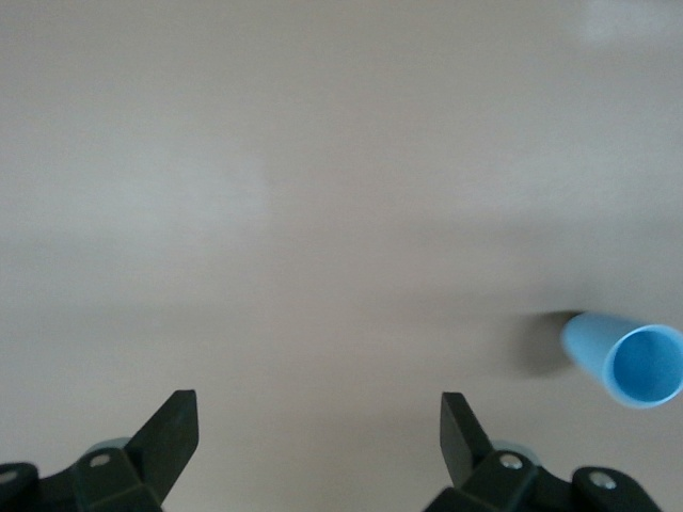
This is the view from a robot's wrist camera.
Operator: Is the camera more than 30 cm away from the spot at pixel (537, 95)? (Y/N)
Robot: Y
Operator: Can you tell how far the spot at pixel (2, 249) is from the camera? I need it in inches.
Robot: Somewhere near 18 in.
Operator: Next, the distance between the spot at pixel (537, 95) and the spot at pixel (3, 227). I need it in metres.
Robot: My estimate is 0.62 m.
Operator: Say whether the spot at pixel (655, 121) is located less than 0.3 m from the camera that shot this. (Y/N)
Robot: N
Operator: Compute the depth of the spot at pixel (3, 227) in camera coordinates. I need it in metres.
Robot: 0.47 m or so.
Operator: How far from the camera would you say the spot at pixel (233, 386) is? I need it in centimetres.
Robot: About 49 cm.
